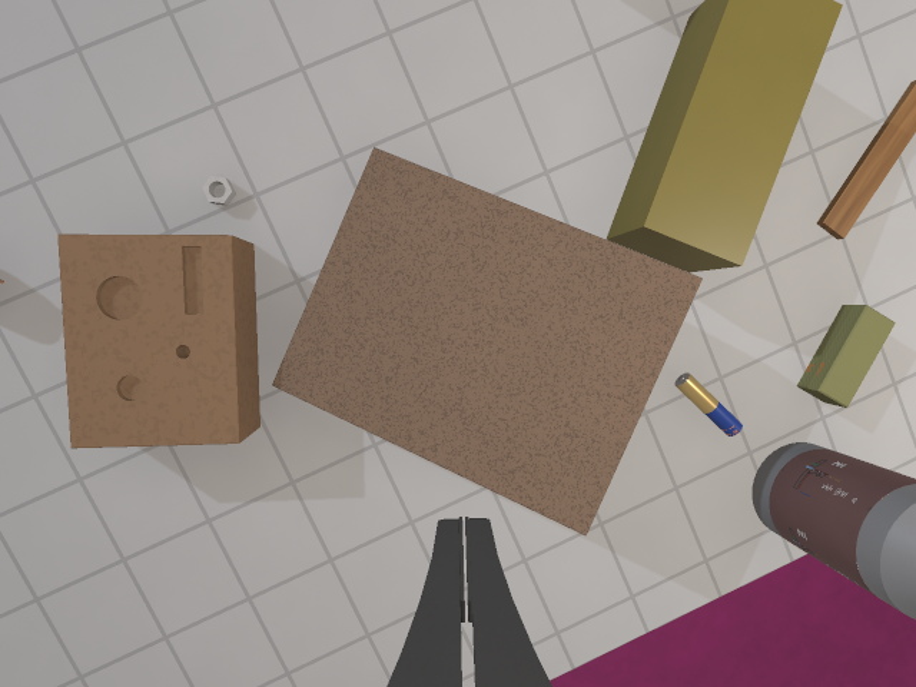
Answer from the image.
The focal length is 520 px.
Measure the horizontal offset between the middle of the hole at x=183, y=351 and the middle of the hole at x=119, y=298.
3.6 cm
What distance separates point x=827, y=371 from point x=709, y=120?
15.6 cm
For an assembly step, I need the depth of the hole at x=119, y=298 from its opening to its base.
0.3 cm
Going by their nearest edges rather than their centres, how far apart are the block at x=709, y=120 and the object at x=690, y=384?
5.7 cm
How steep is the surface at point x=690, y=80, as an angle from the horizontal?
90 deg
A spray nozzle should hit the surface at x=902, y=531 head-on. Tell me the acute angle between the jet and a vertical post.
56 deg
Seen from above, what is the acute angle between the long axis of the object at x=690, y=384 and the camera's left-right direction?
42 deg
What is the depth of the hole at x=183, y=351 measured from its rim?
1.1 cm
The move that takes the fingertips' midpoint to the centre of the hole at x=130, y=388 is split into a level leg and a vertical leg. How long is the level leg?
14.4 cm
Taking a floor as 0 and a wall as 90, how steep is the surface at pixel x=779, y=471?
89 deg
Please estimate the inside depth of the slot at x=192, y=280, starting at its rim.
0.3 cm
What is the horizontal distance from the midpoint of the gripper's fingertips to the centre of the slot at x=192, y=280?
13.2 cm
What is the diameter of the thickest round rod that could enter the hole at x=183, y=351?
0.6 cm
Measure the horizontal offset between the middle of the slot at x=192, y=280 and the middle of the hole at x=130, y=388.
5.8 cm
